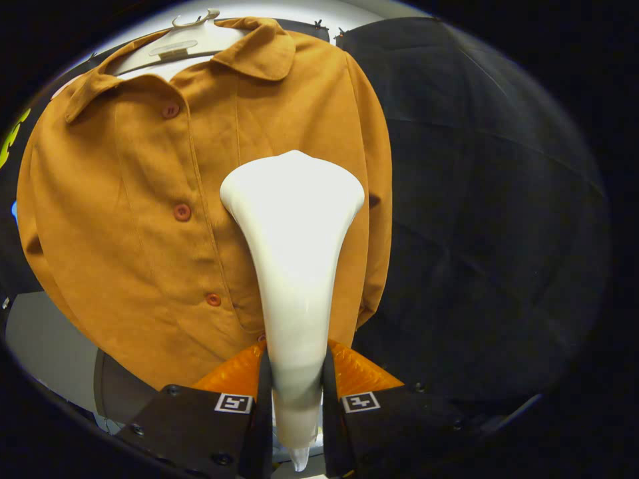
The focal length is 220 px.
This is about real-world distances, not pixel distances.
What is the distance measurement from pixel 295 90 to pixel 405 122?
0.55 m

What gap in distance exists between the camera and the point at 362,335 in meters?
0.77

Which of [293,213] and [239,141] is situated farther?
[239,141]

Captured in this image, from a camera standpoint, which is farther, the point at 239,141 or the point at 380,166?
the point at 380,166

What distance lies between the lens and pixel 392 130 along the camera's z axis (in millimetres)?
588

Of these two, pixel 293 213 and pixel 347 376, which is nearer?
pixel 347 376

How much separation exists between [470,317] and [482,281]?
0.12 metres

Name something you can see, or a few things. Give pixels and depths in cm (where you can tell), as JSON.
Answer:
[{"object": "white hanger", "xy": [180, 43]}, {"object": "brown button-up shirt", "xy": [147, 219], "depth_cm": 13.9}, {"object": "black cloth wall", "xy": [493, 219]}, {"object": "white garment steamer", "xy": [293, 239], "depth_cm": 12.0}]

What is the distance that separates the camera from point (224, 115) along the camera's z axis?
13.8 centimetres

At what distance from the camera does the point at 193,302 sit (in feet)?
0.59

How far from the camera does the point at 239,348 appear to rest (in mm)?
214

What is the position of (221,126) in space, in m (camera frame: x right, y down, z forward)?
(-0.076, -0.106, 0.141)

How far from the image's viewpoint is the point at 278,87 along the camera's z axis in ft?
0.47

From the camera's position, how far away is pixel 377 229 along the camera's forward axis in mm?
255

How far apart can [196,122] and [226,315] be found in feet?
0.69

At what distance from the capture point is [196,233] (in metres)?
0.16

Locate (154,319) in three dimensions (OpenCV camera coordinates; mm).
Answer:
(-170, 95, 163)

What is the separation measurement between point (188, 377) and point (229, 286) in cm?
18.1
